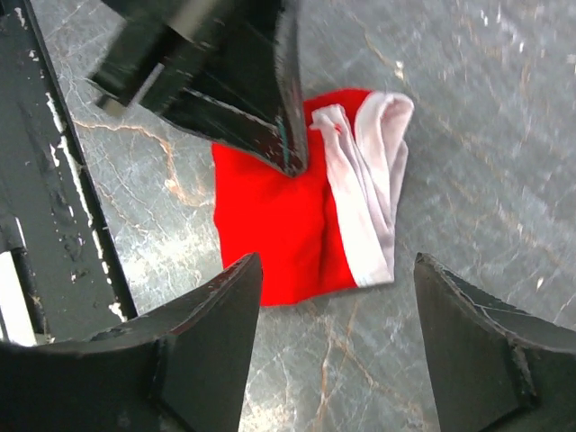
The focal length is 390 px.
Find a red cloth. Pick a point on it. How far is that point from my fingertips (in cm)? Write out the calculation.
Where the fingertips would meet: pixel (337, 261), depth ≈ 15.0 cm
Red cloth: pixel (275, 213), depth ≈ 21.0 cm
Forward = object depth - fingertip depth = 21.0 - 15.0 = 6.0 cm
Right of the fingertips ≈ -3.4 cm
Down from the fingertips ≈ -1.9 cm
Straight-line distance = sqrt(forward^2 + right^2 + down^2) = sqrt(6.0^2 + (-3.4)^2 + (-1.9)^2) = 7.2 cm
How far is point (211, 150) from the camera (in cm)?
22.2
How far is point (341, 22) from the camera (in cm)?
27.2
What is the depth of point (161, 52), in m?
0.14
